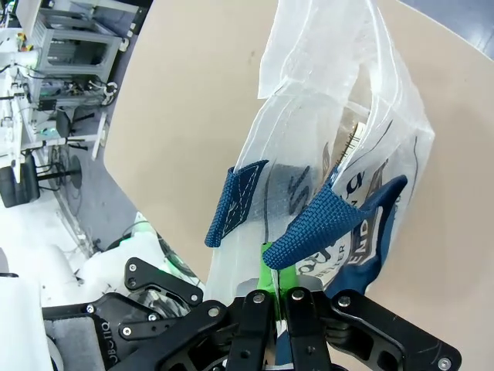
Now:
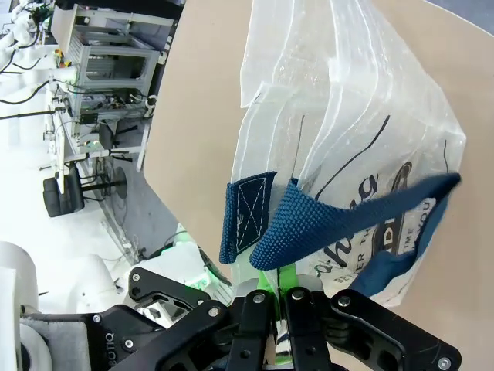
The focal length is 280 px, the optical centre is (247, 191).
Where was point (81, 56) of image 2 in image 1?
[44, 40]
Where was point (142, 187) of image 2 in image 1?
[96, 176]
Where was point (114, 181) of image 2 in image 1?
[69, 170]
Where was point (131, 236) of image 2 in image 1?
[85, 227]
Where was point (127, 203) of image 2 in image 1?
[82, 193]
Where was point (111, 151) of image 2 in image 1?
[67, 139]
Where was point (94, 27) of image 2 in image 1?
[58, 11]
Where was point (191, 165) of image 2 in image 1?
[154, 154]
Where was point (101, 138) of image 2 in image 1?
[58, 126]
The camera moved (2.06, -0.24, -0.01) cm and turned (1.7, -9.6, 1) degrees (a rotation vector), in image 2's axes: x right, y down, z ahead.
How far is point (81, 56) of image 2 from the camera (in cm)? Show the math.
In image 1: (44, 40)
Lens distortion: too large to triangulate
Depth ≈ 161.1 cm
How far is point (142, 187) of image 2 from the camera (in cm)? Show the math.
In image 1: (96, 176)
Lens distortion: too large to triangulate
Depth ≈ 269.3 cm
